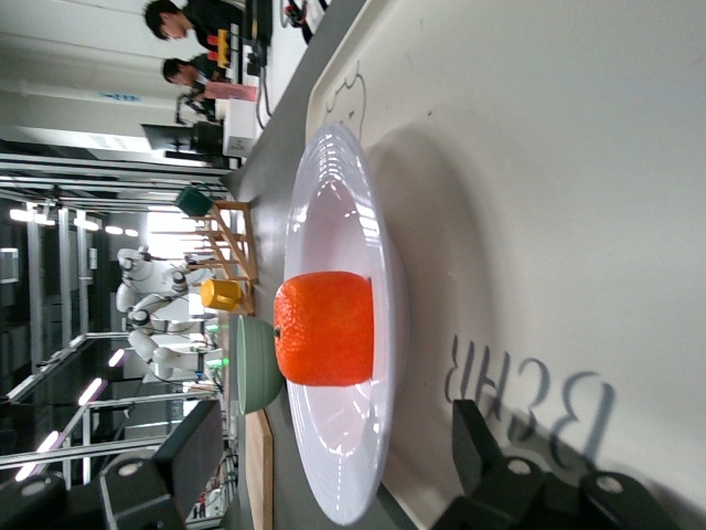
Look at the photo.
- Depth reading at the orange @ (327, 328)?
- 22.1 cm
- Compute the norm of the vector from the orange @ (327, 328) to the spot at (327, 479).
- 9.0 cm
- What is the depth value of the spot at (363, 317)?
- 22.5 cm
